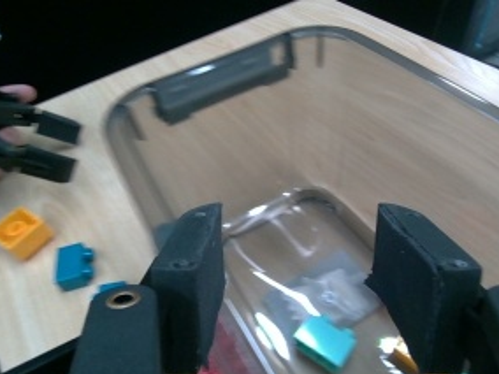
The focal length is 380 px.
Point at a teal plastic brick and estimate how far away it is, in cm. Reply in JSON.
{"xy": [322, 343], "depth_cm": 22.7}
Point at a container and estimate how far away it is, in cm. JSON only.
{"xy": [461, 143], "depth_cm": 20.1}
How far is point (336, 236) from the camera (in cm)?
29.1
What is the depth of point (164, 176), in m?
0.243
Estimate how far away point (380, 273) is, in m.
0.100
